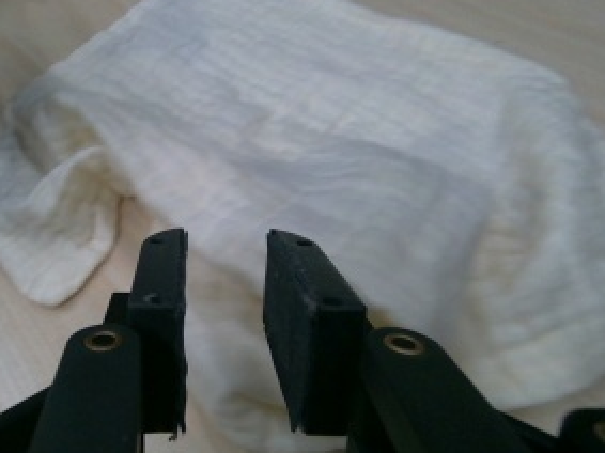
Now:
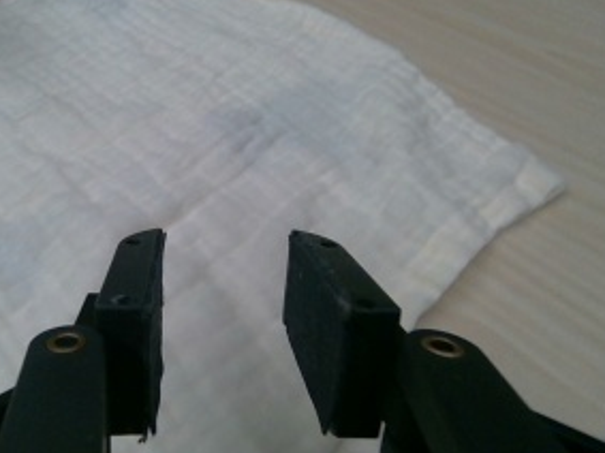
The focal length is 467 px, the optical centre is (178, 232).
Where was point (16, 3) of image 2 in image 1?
[86, 52]
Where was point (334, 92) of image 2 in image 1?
[480, 138]
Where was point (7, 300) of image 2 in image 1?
hidden
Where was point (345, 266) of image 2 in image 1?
on the gripper
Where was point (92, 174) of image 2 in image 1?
hidden
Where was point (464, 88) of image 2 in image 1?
out of view
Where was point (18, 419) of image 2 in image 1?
on the gripper
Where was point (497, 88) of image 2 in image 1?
out of view
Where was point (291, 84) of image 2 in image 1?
[421, 130]
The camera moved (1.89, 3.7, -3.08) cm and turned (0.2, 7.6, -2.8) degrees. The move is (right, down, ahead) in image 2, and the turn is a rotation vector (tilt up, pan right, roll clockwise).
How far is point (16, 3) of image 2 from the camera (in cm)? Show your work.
Match in image 1: (86, 52)
Lens distortion: small
Without the rotation = (86, 52) rotated by (-0.2, -7.6, 2.8) degrees = (29, 42)
Shift in y = 42 - 3 = 39 px
Pixels from centre = 42 - 232 = -190 px
Depth = (focal length * move down - pixels from centre * move ahead) / shift = (467 * 3.7 - (-190) * (-3.08)) / 39 = (1727.9 - 585.2) / 39 = 1142.7 / 39 = 29.3 cm
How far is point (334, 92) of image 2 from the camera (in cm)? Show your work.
Match in image 1: (480, 138)
Lens distortion: small
Without the rotation = (480, 138) rotated by (-0.2, -7.6, 2.8) degrees = (402, 159)
Shift in x = 402 - 334 = 68 px
Pixels from centre = 402 - 178 = 224 px
Depth = (focal length * move right - pixels from centre * move ahead) / shift = (467 * 1.89 - 224 * (-3.08)) / 68 = (882.63 - (-689.92)) / 68 = 1572.55 / 68 = 23.1 cm
